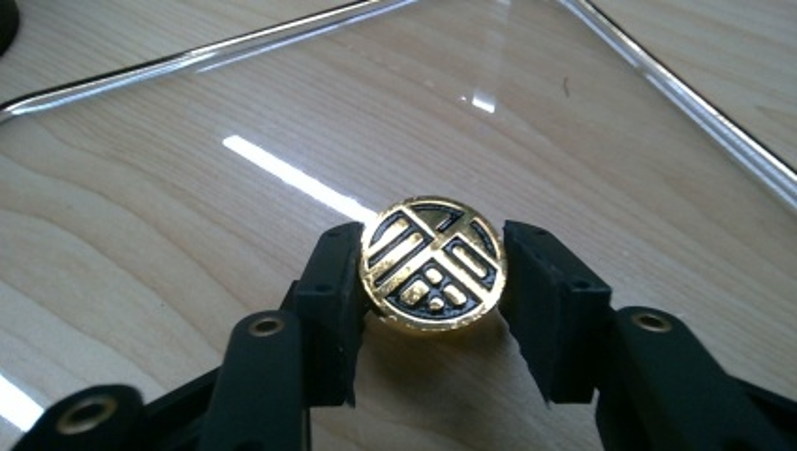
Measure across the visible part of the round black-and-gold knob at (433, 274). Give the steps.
Physical size ≈ 2.9 cm
Edges: (433, 198), (433, 329)
Size in the image = 329 − 198 = 131 px
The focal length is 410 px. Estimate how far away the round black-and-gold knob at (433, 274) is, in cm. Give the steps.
Distance from the camera = focal length × physical size ÷ size in the image = 410 × 2.9 ÷ 131 = 9.1 cm
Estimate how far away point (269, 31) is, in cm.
16.8
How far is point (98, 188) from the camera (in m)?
0.128
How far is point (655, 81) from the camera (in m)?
0.163
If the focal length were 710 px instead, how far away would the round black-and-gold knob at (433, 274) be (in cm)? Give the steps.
Distance from the camera = focal length × physical size ÷ size in the image = 710 × 2.9 ÷ 131 = 15.7 cm
